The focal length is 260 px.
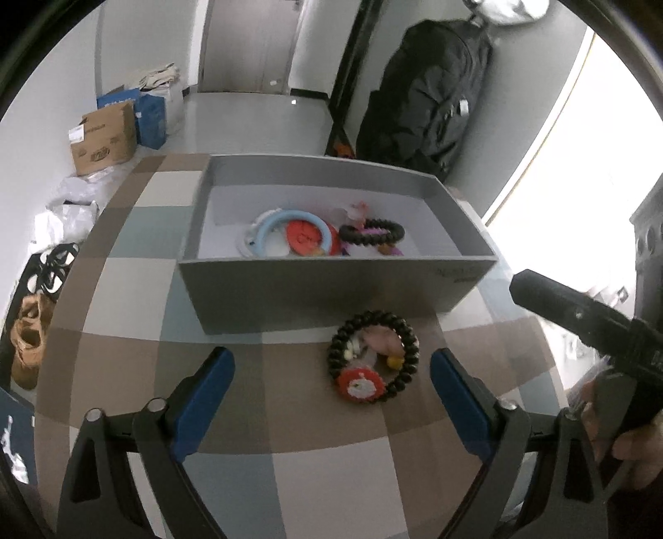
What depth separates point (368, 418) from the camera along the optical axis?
0.417 feet

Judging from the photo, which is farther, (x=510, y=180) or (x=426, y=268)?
(x=510, y=180)

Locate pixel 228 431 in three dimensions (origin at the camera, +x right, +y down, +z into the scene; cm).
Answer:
(-5.2, 7.5, 10.6)

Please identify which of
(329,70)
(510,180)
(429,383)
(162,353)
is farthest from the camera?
(329,70)

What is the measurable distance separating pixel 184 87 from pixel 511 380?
8.624 feet

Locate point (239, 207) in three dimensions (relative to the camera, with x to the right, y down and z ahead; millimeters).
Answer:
(-68, -56, 175)

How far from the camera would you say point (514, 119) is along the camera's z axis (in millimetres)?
289

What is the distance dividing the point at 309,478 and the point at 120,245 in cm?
20.7

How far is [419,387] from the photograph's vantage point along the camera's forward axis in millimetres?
145

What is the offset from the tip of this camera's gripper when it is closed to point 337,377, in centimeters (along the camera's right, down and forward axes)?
(0.4, 1.6, 0.2)

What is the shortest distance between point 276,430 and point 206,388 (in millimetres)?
54

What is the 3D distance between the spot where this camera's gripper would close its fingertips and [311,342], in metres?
0.022

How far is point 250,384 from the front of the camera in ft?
0.409

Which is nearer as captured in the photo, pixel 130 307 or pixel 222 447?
pixel 222 447

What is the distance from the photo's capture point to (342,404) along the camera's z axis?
0.425 feet

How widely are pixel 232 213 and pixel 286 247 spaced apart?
4.9 cm

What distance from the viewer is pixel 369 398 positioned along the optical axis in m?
0.122

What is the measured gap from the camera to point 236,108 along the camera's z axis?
1.445m

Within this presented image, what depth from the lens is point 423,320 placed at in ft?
0.583

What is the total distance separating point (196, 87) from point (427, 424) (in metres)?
2.693

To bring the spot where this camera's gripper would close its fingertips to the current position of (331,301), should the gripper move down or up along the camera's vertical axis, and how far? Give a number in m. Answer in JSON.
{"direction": "up", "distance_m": 0.025}

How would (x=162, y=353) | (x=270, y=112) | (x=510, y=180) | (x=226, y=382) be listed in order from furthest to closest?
(x=270, y=112), (x=510, y=180), (x=162, y=353), (x=226, y=382)

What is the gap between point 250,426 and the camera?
0.365 feet

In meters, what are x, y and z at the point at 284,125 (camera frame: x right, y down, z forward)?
(-0.287, -0.987, 1.368)

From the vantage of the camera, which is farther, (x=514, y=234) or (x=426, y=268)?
(x=514, y=234)

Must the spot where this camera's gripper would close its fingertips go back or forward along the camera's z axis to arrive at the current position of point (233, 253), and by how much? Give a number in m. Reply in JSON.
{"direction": "forward", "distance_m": 0.040}

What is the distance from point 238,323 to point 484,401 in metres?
0.119
